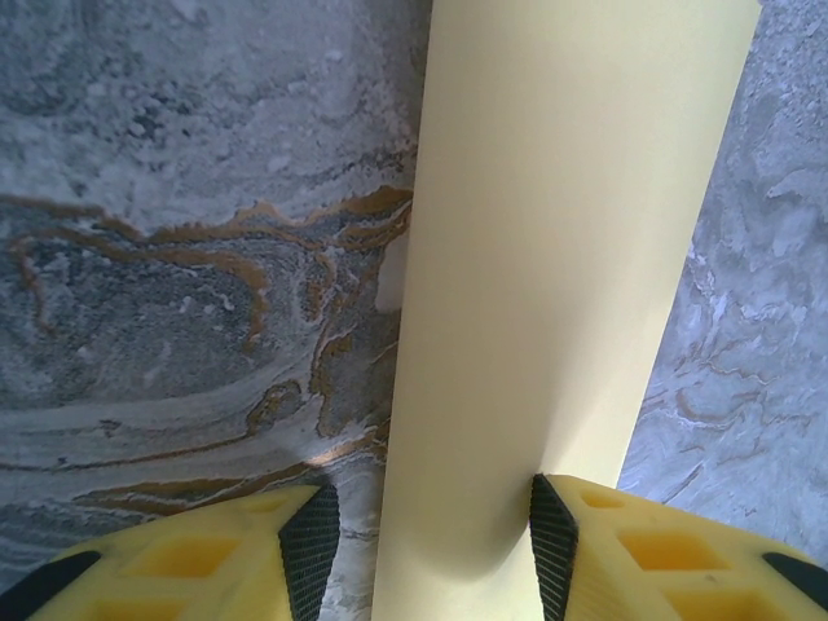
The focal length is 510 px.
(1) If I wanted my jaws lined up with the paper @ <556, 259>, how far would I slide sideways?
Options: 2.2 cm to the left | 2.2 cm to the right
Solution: 2.2 cm to the right
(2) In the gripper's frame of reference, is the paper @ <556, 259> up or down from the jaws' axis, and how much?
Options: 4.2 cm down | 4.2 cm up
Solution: 4.2 cm up
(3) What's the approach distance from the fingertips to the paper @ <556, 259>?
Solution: 1.3 cm
